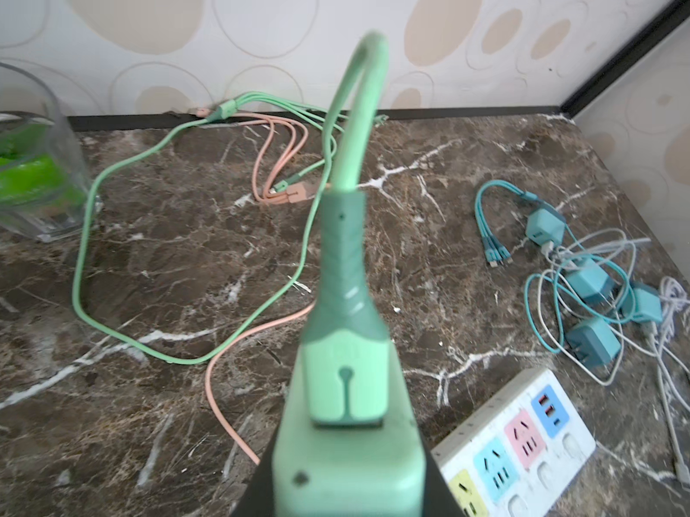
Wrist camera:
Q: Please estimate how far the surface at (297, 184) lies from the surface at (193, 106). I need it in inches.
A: About 6.1 inches.
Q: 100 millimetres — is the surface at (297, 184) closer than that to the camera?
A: no
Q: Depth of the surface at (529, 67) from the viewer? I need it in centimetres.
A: Roughly 49.5 centimetres from the viewpoint.
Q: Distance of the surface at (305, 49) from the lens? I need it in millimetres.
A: 335 millimetres or so.
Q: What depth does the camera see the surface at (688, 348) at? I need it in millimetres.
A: 416 millimetres, roughly.
